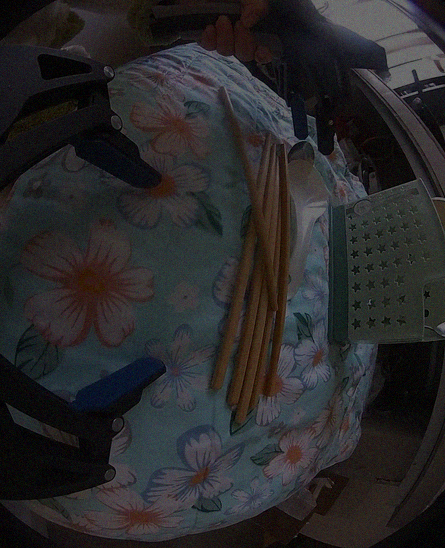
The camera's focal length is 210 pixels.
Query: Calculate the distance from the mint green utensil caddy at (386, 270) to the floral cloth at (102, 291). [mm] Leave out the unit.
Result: 229
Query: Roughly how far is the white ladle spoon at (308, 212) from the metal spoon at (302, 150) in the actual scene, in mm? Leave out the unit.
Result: 78
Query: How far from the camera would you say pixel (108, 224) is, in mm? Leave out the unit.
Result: 98
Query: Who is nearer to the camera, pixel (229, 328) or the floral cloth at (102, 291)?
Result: floral cloth at (102, 291)
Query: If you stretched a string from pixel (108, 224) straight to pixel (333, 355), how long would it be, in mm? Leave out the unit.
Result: 240
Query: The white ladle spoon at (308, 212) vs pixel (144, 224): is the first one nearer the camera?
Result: no
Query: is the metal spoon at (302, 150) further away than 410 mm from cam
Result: no
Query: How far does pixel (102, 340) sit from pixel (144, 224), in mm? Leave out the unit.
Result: 66
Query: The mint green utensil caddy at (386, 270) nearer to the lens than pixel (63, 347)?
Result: no
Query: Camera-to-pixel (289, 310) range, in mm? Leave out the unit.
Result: 159
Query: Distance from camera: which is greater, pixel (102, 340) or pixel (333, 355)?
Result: pixel (333, 355)
